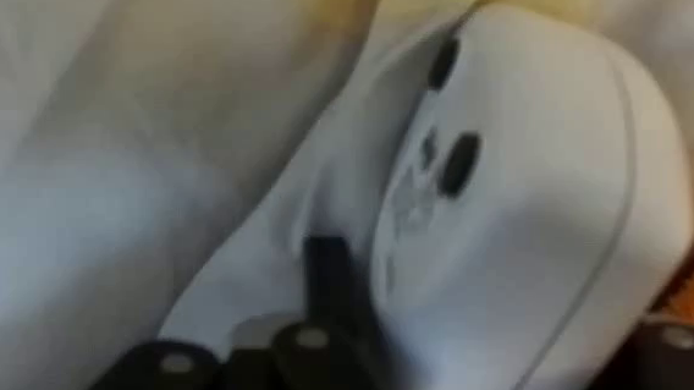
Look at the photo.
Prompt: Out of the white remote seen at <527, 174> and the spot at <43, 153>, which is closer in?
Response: white remote seen at <527, 174>

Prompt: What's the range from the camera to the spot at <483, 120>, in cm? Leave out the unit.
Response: 13

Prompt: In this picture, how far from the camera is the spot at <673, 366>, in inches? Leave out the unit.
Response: 5

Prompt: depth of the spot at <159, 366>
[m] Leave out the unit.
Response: 0.11

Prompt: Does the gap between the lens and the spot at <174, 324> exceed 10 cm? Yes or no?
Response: Yes.

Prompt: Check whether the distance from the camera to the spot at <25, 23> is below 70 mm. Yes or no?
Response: No.

